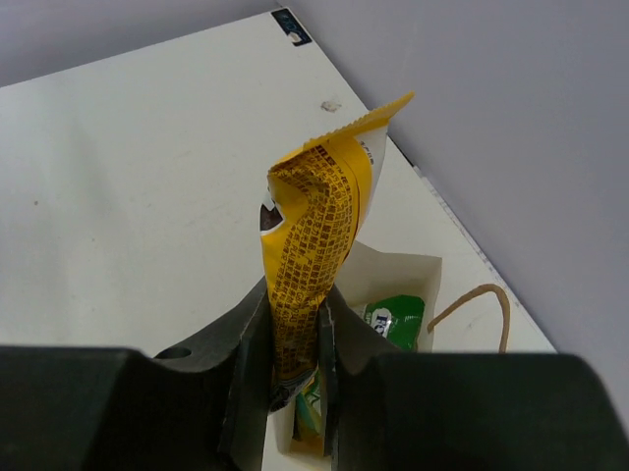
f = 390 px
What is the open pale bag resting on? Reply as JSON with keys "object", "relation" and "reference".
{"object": "open pale bag", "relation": "on", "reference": "white table"}
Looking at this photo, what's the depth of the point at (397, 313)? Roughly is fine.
about 29 centimetres
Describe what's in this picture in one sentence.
A black gripper holds a crinkled yellow packet above a white table, with an open pale bag with a brown handle behind it containing shiny green packaging.
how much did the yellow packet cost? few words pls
Can't tell from the photo.
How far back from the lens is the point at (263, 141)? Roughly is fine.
about 57 centimetres
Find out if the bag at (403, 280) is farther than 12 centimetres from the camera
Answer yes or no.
yes
